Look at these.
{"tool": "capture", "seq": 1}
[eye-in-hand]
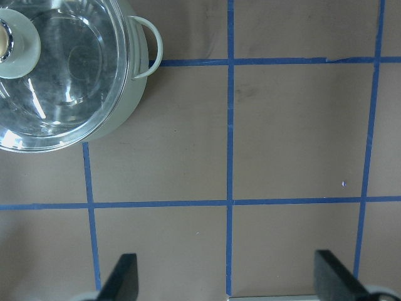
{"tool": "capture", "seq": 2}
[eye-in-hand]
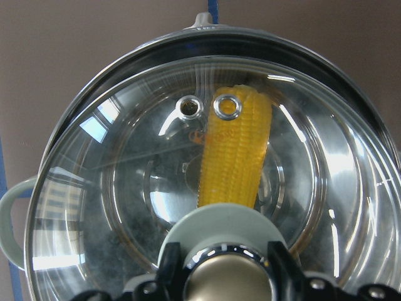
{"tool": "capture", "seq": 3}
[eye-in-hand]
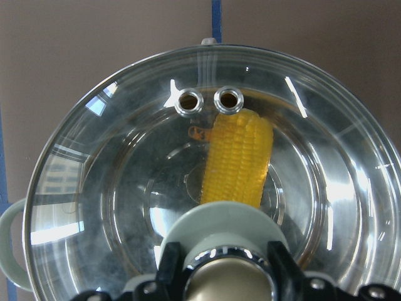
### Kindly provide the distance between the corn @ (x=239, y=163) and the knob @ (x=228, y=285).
~109 mm.

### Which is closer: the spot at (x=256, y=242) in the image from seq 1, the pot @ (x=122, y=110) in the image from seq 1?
The pot @ (x=122, y=110) in the image from seq 1.

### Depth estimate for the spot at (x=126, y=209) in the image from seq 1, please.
~511 mm.

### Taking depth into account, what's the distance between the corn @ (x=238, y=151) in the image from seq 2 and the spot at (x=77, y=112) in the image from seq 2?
~114 mm.

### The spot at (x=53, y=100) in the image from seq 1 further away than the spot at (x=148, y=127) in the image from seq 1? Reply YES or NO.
NO.

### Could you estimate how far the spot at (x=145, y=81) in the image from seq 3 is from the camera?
~201 mm.

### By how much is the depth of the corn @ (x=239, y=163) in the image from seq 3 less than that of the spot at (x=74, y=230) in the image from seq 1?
298 mm.

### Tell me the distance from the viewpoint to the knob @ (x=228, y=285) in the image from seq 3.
~124 mm.

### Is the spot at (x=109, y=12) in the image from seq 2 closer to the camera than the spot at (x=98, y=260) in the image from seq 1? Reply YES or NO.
YES.

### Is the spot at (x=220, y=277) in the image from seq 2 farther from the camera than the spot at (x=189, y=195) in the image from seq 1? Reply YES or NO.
NO.

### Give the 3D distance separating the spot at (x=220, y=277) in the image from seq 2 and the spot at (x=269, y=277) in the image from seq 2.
~22 mm.

